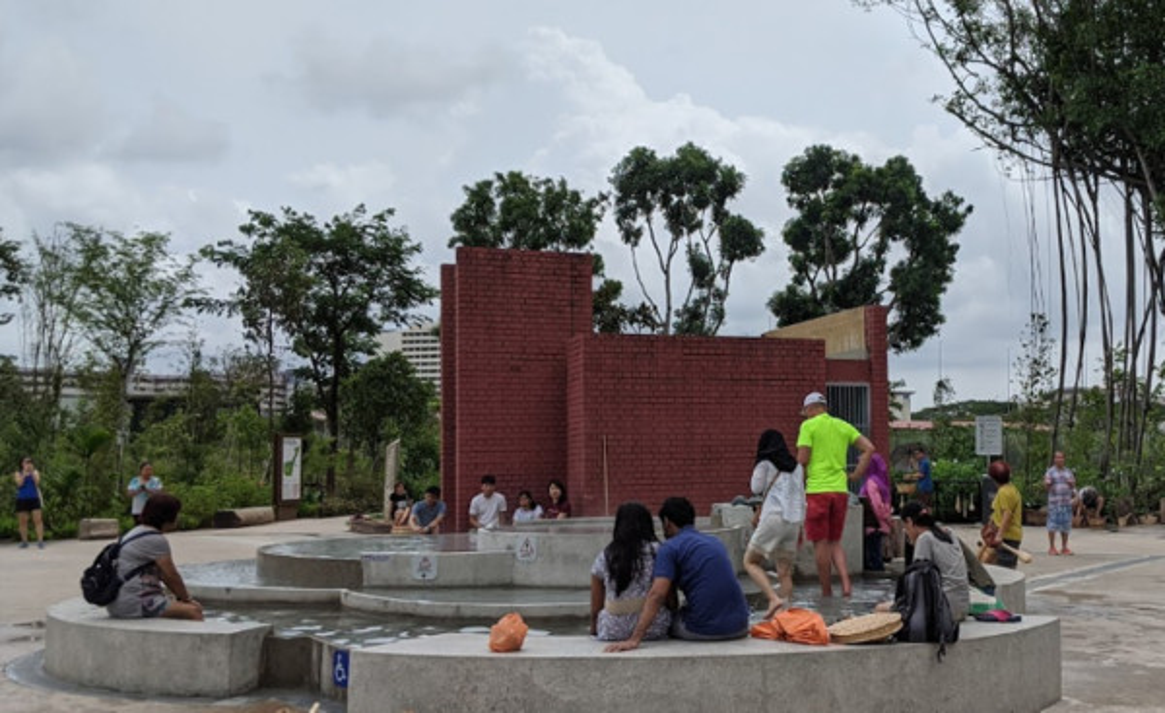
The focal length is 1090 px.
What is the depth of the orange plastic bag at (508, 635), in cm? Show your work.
Edges: (511, 612), (510, 653)
Physical span ~ 21.4 cm
Apparent span = sqrt((511 - 510)**2 + (653 - 612)**2) = 41 px
Distance = focal length * physical span / apparent span = 1090 * 21.4 / 41 = 568.9 cm
